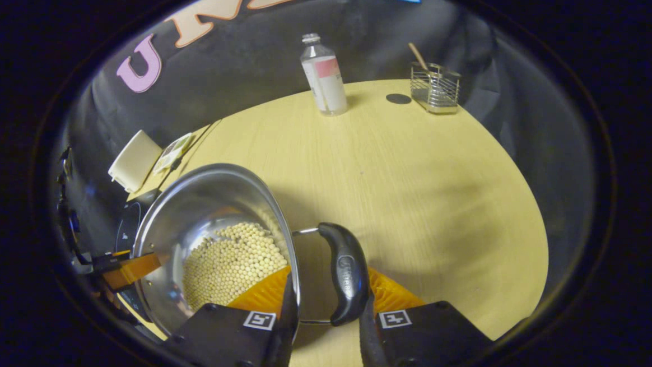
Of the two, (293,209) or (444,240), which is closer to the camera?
(444,240)

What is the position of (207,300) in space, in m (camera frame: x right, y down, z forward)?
(-0.160, 0.174, 0.151)

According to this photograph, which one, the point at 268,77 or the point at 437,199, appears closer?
the point at 437,199

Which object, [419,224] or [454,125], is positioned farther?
[454,125]

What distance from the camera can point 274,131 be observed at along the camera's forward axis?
34.1cm

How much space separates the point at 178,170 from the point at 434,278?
579mm

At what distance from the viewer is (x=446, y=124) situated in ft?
0.857

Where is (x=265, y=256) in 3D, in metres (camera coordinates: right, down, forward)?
(-0.069, 0.094, 0.181)

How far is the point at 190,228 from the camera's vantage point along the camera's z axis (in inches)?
8.29

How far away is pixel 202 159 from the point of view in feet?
1.168

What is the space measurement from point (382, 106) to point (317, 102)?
131 mm

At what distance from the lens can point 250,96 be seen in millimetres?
433

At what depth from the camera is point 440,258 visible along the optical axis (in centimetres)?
14.7

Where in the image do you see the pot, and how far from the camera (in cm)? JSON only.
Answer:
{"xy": [205, 200], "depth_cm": 20.5}

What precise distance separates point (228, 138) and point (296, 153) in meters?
0.226

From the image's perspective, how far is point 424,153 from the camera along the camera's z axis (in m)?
0.232

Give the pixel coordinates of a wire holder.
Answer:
(435, 88)

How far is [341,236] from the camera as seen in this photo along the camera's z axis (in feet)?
0.373

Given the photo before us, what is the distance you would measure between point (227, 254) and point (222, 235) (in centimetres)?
3.5

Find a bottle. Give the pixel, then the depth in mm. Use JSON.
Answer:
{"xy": [324, 76], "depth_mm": 255}
